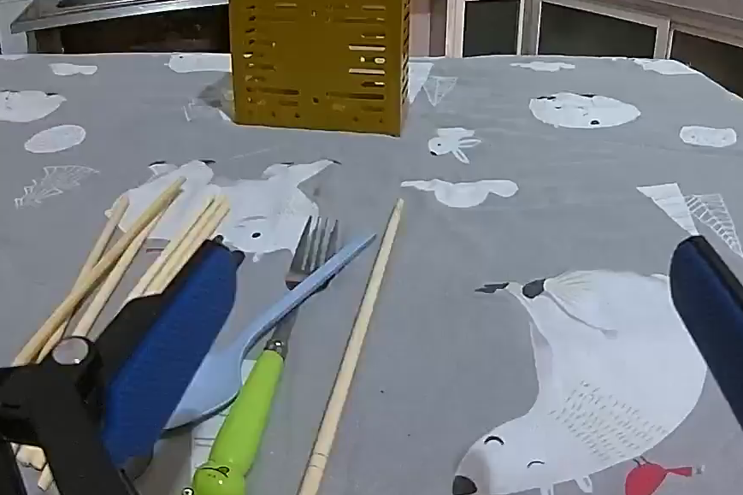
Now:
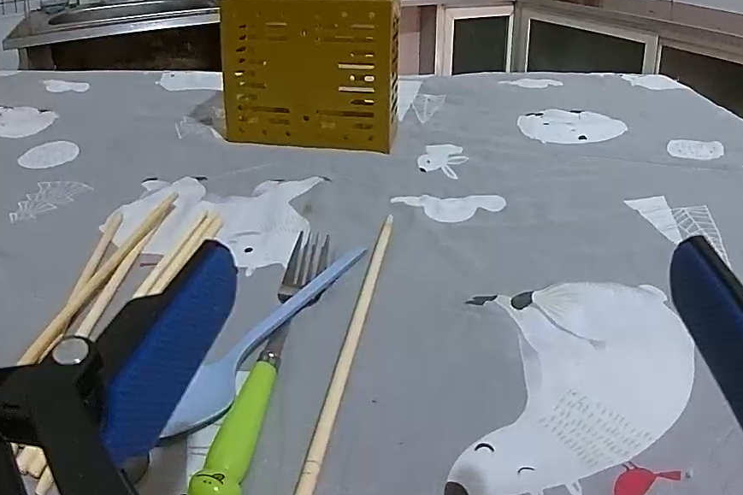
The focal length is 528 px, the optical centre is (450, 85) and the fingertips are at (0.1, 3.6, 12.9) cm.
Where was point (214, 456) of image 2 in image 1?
[219, 449]
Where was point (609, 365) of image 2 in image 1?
[621, 355]
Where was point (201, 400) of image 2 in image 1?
[206, 390]
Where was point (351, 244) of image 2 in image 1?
[361, 228]
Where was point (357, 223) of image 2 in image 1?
[367, 207]
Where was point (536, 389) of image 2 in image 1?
[547, 380]
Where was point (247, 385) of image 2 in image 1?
[253, 375]
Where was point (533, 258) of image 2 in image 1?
[545, 244]
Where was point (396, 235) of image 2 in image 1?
[406, 220]
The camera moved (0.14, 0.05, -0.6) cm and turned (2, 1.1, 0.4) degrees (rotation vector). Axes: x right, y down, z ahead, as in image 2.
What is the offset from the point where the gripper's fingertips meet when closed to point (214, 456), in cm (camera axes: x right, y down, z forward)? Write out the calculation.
Match in image 1: (219, 449)
Lens distortion: too large to triangulate
Depth by eye ≈ 13.8 cm
Right of the camera ≈ -8.3 cm
Down from the camera ≈ 13.1 cm
From the fingertips = (right, down, depth) − fingertips = (-8.3, 13.1, 13.8) − (0.1, 3.6, 12.9) = (-8.4, 9.5, 0.9) cm
Between the fingers? no
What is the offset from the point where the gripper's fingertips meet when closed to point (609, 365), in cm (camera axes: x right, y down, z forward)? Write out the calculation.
Match in image 1: (621, 355)
Lens distortion: too large to triangulate
Depth by eye ≈ 20.9 cm
Right of the camera ≈ 7.3 cm
Down from the camera ≈ 12.8 cm
From the fingertips = (right, down, depth) − fingertips = (7.3, 12.8, 20.9) − (0.1, 3.6, 12.9) = (7.2, 9.2, 8.0) cm
Between the fingers? no
